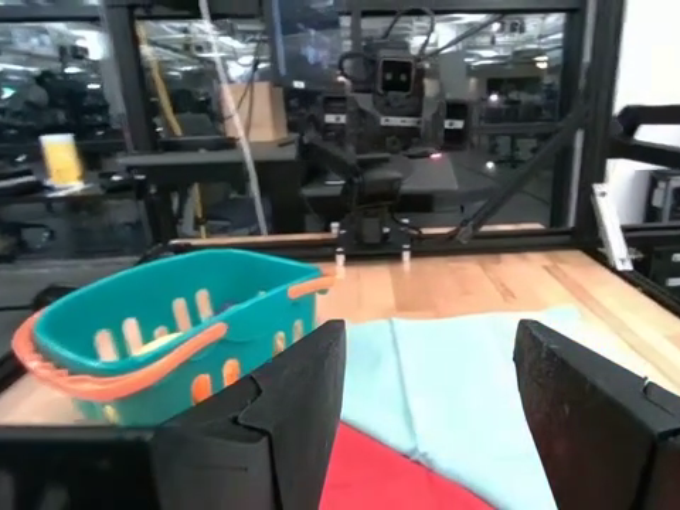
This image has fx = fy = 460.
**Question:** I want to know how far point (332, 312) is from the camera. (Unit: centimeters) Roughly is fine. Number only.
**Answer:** 57

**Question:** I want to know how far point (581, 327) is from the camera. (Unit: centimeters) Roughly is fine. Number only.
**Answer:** 48

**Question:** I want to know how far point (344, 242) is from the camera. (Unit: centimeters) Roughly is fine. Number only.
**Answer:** 78

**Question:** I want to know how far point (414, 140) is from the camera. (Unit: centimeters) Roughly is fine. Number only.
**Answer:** 58

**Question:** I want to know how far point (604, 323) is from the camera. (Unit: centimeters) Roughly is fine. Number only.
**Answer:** 49

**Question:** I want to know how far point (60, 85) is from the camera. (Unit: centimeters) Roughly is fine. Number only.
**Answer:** 352

